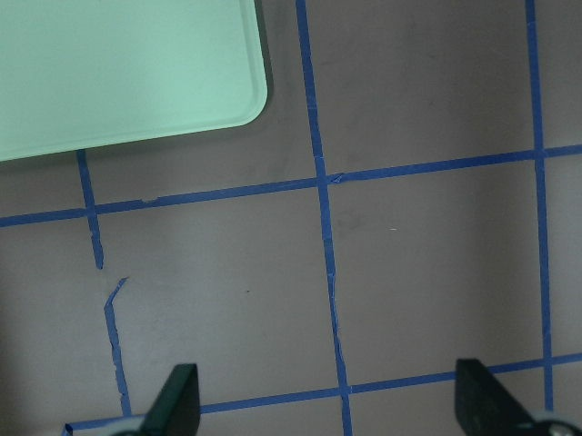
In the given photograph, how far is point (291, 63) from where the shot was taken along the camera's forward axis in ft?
1.411

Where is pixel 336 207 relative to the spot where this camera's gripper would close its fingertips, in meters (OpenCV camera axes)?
(0.036, -0.071, 0.291)

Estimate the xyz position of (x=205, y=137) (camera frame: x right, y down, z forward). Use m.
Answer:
(-0.090, -0.085, 0.437)

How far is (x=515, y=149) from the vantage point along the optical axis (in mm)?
451

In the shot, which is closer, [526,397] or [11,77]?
[11,77]

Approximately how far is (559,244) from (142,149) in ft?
1.520

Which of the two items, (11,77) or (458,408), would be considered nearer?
(458,408)

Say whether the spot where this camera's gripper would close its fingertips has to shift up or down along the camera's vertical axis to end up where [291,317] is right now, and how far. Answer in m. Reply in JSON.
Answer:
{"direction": "down", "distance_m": 0.050}

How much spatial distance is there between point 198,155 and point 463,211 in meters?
0.289

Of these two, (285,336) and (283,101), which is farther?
(285,336)

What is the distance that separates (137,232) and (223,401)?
21.2cm

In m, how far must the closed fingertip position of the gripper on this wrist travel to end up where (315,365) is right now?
0.330

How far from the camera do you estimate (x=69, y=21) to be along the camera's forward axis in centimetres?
41.2

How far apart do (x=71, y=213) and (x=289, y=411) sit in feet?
1.058

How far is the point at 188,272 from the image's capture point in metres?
0.454

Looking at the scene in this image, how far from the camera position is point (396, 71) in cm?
43.5

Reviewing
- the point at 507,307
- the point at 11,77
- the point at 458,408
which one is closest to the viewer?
the point at 458,408

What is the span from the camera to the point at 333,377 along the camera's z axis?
1.560 feet

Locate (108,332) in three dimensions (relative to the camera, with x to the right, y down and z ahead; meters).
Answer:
(-0.200, 0.124, 0.459)

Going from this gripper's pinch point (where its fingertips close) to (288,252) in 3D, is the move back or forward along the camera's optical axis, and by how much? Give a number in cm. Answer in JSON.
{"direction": "forward", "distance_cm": 29.5}

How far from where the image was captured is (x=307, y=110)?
43.7 centimetres

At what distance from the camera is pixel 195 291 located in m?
0.457

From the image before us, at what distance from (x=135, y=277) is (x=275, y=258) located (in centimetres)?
15.2

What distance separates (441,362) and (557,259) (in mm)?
174

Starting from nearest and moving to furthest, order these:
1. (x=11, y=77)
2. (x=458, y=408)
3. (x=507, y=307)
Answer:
(x=458, y=408)
(x=11, y=77)
(x=507, y=307)

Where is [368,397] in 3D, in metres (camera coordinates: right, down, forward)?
(0.087, 0.203, 0.480)

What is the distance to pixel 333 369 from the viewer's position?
1.556 feet
